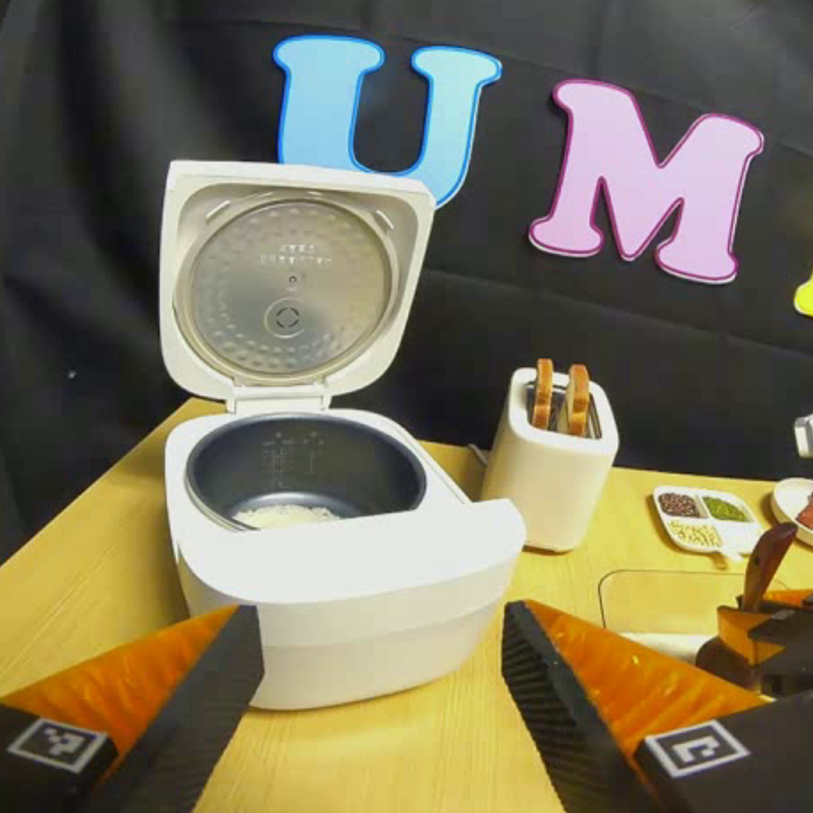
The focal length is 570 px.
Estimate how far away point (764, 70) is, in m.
0.648
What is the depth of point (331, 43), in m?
0.705
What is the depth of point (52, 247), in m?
0.802
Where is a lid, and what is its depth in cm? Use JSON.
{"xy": [292, 240], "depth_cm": 46.1}
